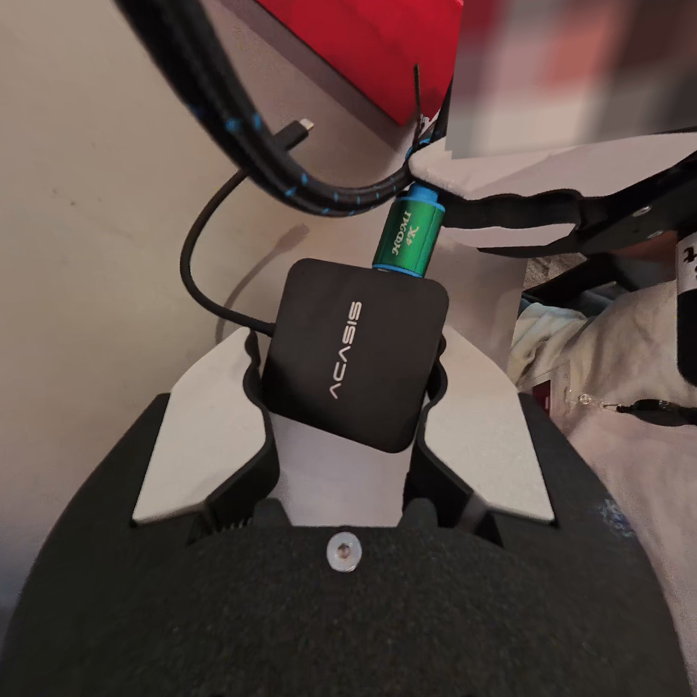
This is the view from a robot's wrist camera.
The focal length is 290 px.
the point at column 307, row 371 depth estimate:
10.6 cm
the point at column 223, row 524 depth estimate:
6.5 cm
the point at column 172, row 382 depth estimate:
19.3 cm
